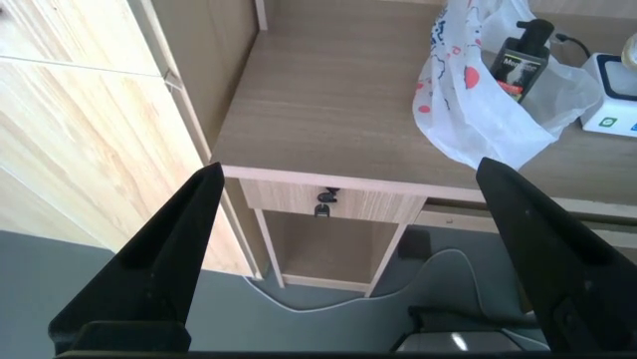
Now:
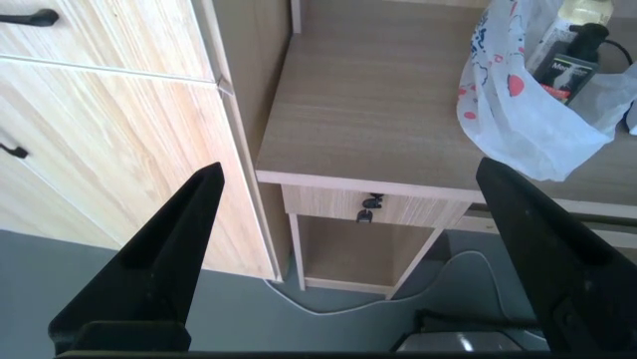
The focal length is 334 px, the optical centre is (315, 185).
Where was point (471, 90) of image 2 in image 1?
[427, 83]
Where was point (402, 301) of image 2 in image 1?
[381, 299]
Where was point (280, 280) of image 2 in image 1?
[259, 277]
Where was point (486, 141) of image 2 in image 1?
[438, 134]
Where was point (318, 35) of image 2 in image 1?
[284, 32]
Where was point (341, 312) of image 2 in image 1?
[320, 309]
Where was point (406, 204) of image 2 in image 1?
[363, 199]
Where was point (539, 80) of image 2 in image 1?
[494, 74]
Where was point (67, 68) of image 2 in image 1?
[16, 62]
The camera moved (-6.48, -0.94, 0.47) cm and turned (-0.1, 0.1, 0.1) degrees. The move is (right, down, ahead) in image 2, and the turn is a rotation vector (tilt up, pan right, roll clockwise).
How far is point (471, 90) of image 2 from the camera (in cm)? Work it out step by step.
Match in image 1: (427, 83)
Lens distortion: small
With the camera's turn undone = (427, 83) rotated by (0.1, -0.1, -0.1) degrees = (426, 82)
Parallax in x = 426 - 471 = -45 px
Pixels from centre = 426 - 315 = 111 px
Depth = (focal length * move right - pixels from centre * move ahead) / parallax = (334 * (-6.48) - 111 * 0.47) / (-45) = (-2164.32 - 52.17) / (-45) = -2216.49 / (-45) = 49.3 cm
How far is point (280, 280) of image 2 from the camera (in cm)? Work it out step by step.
Match in image 1: (259, 277)
Lens distortion: small
With the camera's turn undone = (259, 277) rotated by (0.1, -0.1, -0.1) degrees = (259, 276)
Parallax in x = 259 - 280 = -21 px
Pixels from centre = 259 - 315 = -56 px
Depth = (focal length * move right - pixels from centre * move ahead) / parallax = (334 * (-6.48) - (-56) * 0.47) / (-21) = (-2164.32 - (-26.32)) / (-21) = -2138 / (-21) = 101.8 cm
